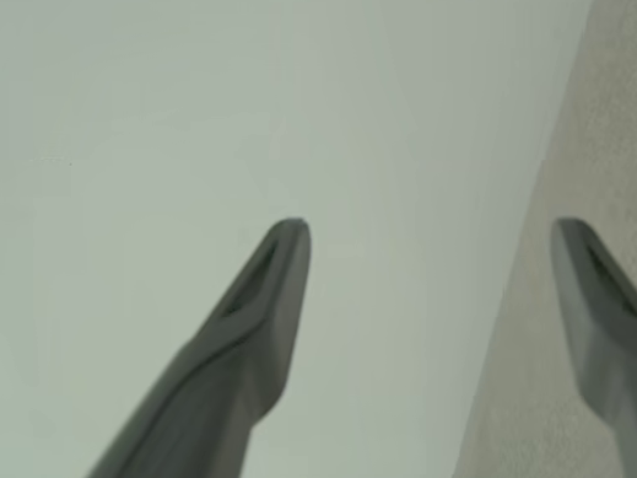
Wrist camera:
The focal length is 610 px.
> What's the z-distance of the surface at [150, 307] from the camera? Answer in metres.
0.864
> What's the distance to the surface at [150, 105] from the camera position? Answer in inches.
27.0
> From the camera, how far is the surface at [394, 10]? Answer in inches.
23.0
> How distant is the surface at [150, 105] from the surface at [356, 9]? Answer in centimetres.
25.4
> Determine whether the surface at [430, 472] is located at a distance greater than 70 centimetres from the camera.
Yes
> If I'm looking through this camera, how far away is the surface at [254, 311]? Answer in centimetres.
9.1
